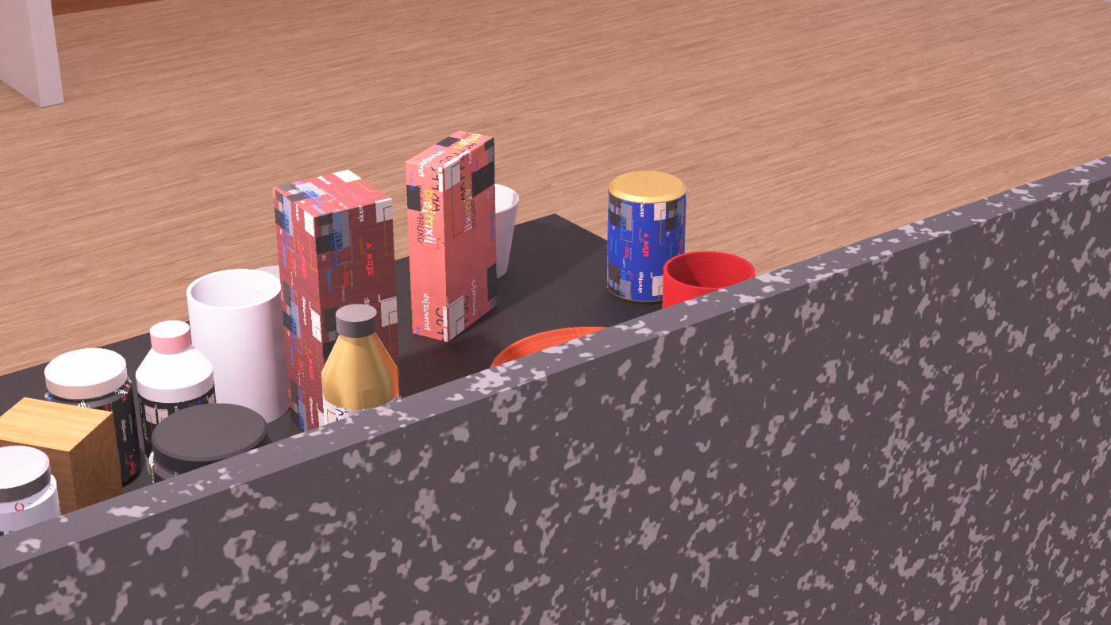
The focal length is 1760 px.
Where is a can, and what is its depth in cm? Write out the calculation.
Pixel: (643, 232)
Opposite edges: (645, 303), (647, 171)
Span in pixels = sqrt((647 - 645)**2 + (303 - 171)**2) = 132 px
Real span ~ 12.6 cm
Distance = focal length * real span / span in pixels = 1760 * 12.6 / 132 = 168.0 cm
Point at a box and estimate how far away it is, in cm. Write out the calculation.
Pixel: (451, 234)
Opposite edges: (449, 136), (453, 337)
Span in pixels = sqrt((453 - 449)**2 + (337 - 136)**2) = 201 px
Real span ~ 18.3 cm
Distance = focal length * real span / span in pixels = 1760 * 18.3 / 201 = 160.2 cm
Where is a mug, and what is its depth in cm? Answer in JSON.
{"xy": [242, 338], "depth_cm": 143.3}
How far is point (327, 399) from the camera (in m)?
1.307
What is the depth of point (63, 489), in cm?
129.4
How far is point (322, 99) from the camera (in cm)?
425.3
